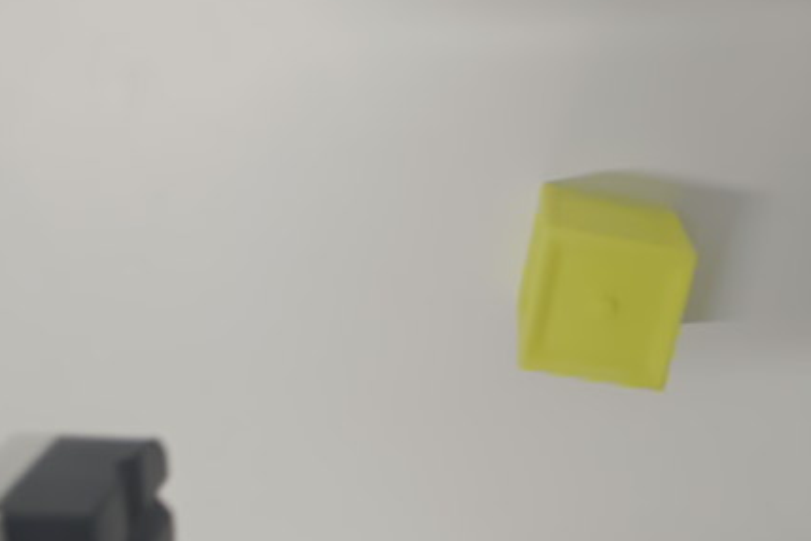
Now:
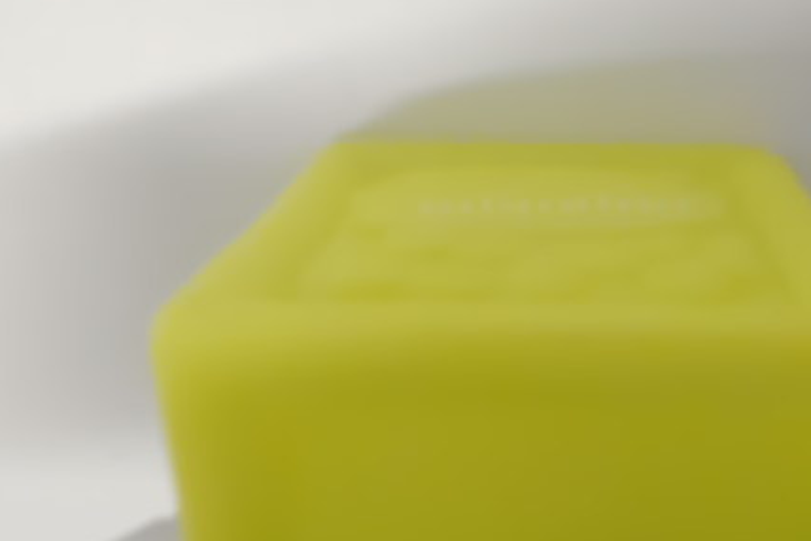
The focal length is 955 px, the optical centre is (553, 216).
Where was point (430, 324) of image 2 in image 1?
[596, 236]
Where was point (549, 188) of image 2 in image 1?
[615, 209]
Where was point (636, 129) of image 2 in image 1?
[637, 194]
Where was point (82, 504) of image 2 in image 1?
[431, 284]
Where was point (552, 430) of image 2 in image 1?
[617, 262]
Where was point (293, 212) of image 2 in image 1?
[553, 205]
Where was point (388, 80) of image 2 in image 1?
[566, 167]
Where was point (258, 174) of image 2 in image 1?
[519, 188]
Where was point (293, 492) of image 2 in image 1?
[560, 267]
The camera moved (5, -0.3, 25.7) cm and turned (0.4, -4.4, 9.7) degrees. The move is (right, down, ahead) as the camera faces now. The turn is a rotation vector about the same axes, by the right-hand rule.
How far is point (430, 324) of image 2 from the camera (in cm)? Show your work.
Match in image 1: (596, 236)
Lens distortion: small
With the camera's turn undone = (596, 236) rotated by (-0.4, 4.4, -9.7) degrees = (673, 229)
Disparity in x = 673 − 430 = 243 px
Pixels from centre = 673 − 553 = 120 px
Depth = (focal length × move right − pixels from centre × move ahead) / disparity = (955 × 5 − 120 × 25.7) / 243 = (4775 − 3084) / 243 = 1691 / 243 = 7.0 cm
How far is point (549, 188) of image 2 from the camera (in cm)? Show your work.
Match in image 1: (615, 209)
Lens distortion: small
With the camera's turn undone = (615, 209) rotated by (-0.4, 4.4, -9.7) degrees = (687, 199)
Disparity in x = 687 − 549 = 138 px
Pixels from centre = 687 − 553 = 134 px
Depth = (focal length × move right − pixels from centre × move ahead) / disparity = (955 × 5 − 134 × 25.7) / 138 = (4775 − 3443.8) / 138 = 1331.2 / 138 = 9.6 cm
